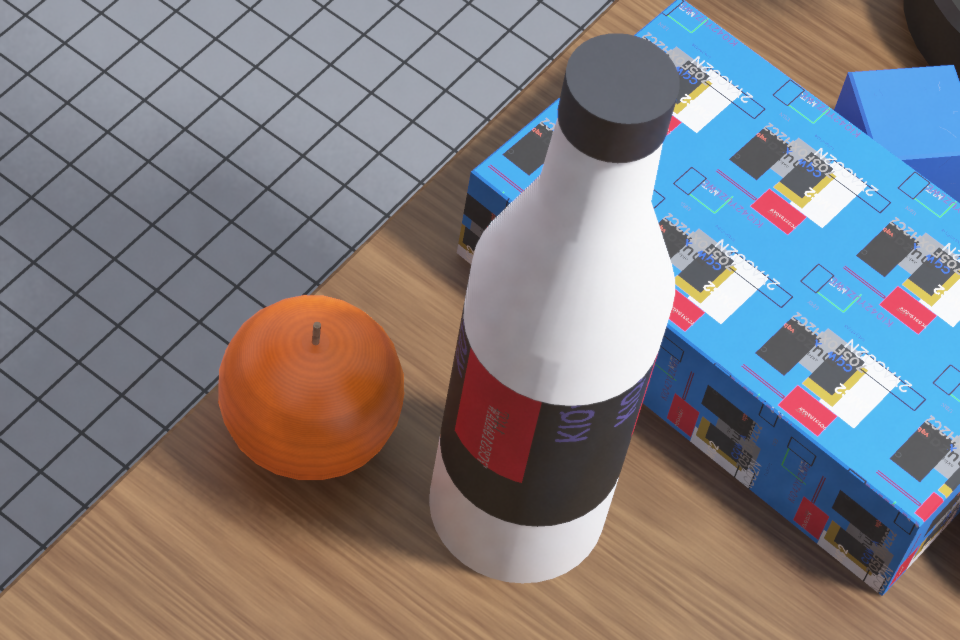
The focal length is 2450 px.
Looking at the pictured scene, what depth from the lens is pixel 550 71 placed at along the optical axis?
0.935m

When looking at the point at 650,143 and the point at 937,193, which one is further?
the point at 937,193

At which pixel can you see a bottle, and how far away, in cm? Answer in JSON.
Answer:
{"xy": [561, 328], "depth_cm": 69.3}

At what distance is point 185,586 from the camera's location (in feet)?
2.629

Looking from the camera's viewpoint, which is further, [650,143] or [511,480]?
[511,480]

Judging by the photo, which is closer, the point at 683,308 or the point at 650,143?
the point at 650,143

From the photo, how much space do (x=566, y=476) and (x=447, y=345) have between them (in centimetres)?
12.0

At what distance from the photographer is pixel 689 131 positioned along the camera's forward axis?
0.861m

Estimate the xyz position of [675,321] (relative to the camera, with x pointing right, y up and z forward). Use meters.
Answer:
(0.065, -0.001, 0.817)

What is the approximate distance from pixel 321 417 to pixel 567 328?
0.123 meters

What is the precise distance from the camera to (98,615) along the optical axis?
792 mm

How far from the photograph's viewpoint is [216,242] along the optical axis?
1624 millimetres

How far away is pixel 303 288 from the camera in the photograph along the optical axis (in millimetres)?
1612

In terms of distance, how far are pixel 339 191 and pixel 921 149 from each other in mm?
817

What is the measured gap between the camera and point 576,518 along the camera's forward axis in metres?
0.784

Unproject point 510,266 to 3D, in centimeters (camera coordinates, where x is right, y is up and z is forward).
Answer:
(0.9, 1.5, 69.3)

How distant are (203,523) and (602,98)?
252mm

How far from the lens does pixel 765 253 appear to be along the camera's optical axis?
0.836 m
